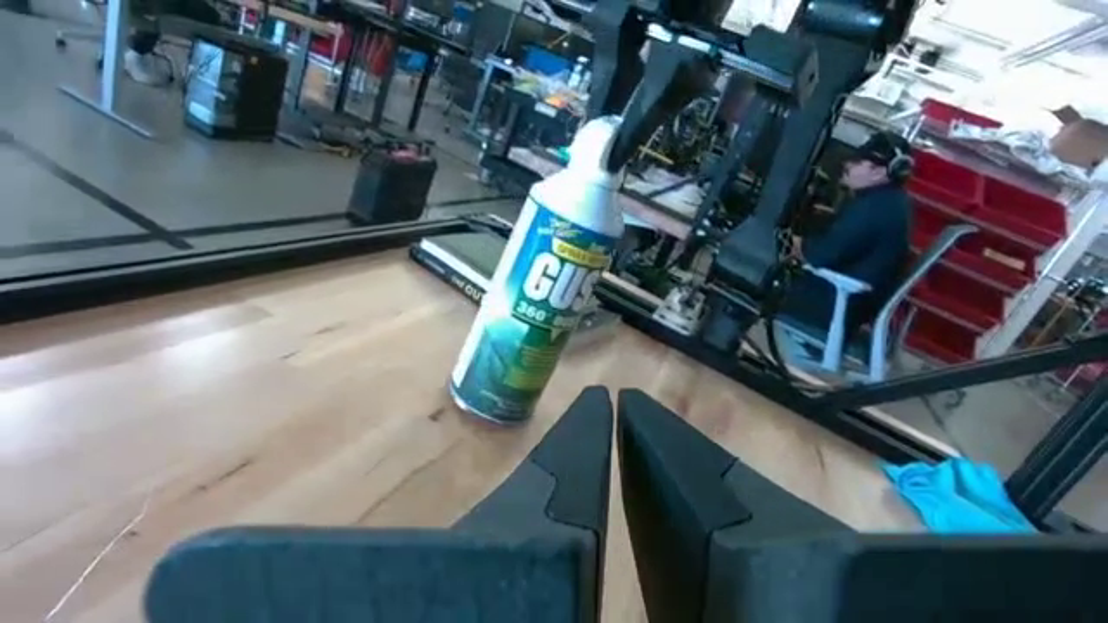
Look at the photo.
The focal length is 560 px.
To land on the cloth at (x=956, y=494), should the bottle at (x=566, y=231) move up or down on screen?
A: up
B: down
B

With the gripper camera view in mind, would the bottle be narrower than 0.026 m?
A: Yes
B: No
B

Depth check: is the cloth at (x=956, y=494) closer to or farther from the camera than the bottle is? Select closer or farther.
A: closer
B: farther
B

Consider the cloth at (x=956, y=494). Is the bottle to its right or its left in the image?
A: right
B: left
B

